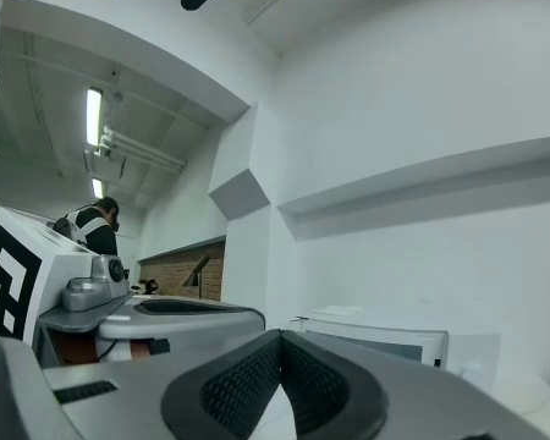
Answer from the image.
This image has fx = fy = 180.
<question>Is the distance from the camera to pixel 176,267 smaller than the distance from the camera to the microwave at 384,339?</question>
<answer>no</answer>
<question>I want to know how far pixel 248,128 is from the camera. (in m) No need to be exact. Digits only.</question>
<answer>1.01</answer>
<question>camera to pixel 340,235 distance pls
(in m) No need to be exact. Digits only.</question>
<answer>0.81</answer>
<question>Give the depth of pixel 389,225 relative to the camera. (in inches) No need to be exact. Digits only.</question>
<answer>26</answer>
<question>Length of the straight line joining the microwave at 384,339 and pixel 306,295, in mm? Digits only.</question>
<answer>572</answer>
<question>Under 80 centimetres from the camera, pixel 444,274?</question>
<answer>yes</answer>
